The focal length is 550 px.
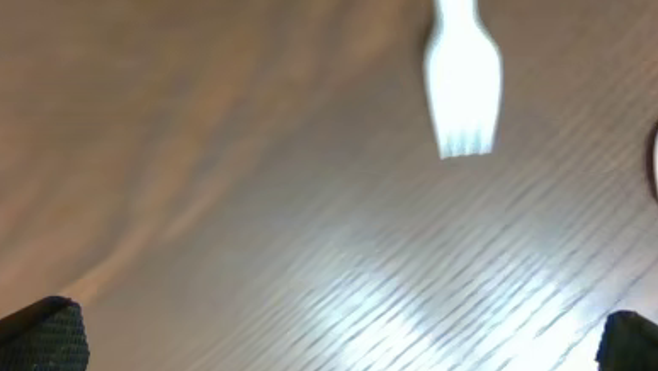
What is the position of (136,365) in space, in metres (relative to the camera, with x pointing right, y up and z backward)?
(-0.091, -0.084, -0.268)

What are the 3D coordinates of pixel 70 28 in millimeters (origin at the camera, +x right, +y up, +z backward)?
(-105, 64, -220)

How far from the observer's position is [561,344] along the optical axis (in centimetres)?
25.5

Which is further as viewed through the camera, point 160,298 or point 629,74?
point 160,298

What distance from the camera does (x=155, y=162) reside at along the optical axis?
0.775 ft

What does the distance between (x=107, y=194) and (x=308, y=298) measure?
0.326ft

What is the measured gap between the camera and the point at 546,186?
0.232 m

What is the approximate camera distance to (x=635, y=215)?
0.234m

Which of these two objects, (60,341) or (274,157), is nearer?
(60,341)

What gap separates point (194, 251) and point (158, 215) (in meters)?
0.022

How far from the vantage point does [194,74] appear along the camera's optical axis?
8.81 inches

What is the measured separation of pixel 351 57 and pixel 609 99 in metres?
0.106

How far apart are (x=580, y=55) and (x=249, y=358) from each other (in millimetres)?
197

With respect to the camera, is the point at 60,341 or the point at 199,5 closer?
the point at 60,341

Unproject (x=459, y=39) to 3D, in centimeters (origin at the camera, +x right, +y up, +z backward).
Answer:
(5.2, 5.8, -21.4)

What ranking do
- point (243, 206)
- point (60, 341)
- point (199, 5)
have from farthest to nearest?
point (243, 206)
point (199, 5)
point (60, 341)

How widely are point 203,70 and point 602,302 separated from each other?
201 millimetres

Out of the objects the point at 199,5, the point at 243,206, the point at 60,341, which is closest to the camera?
the point at 60,341

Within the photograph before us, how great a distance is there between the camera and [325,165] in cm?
23.3

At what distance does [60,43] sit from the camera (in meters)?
0.222

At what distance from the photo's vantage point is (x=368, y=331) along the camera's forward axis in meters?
0.257

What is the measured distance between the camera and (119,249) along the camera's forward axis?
0.250m

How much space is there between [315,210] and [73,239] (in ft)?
0.358
